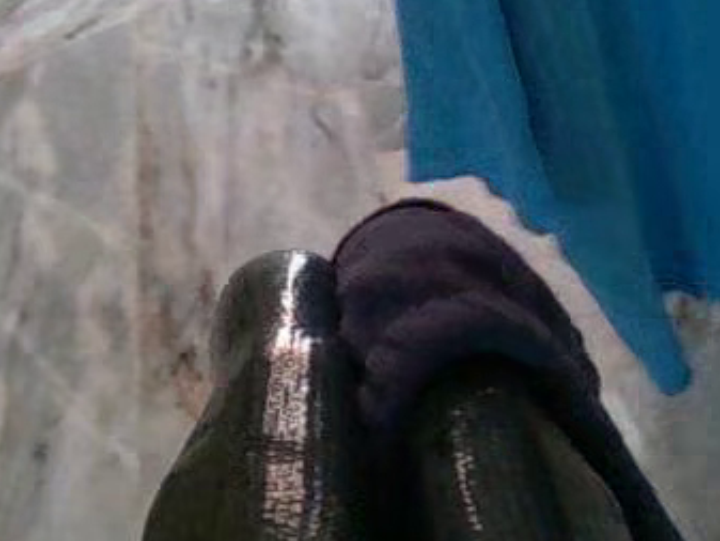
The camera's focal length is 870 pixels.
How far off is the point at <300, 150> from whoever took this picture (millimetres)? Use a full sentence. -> Measured from the camera, the point at <300, 150> is 1045 mm away.
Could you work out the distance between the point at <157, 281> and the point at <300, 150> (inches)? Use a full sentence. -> In the real scene, the point at <157, 281> and the point at <300, 150> are separated by 9.1 in, point to point.
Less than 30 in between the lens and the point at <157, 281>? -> No.
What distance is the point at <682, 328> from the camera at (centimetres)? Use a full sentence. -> Measured from the camera, the point at <682, 328> is 78.8 cm away.
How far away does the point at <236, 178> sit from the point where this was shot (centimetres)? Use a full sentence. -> From the lens, the point at <236, 178> is about 105.0 cm away.
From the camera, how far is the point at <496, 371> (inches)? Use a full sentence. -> The camera is separated from the point at <496, 371> by 2.7 in.
